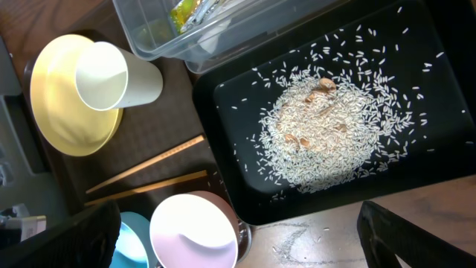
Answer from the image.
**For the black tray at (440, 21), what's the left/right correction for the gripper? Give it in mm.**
Right 198 mm

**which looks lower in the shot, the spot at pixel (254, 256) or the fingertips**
The spot at pixel (254, 256)

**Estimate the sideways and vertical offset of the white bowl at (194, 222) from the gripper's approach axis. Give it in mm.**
Left 59 mm and down 184 mm

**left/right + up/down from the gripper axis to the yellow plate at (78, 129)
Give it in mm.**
Left 259 mm and down 86 mm

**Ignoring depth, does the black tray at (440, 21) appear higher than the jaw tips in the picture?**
Yes

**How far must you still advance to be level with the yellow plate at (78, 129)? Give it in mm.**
~285 mm

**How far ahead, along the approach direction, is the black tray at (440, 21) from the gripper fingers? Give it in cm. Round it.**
~19 cm

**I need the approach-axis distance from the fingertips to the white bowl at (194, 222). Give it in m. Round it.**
~0.18 m

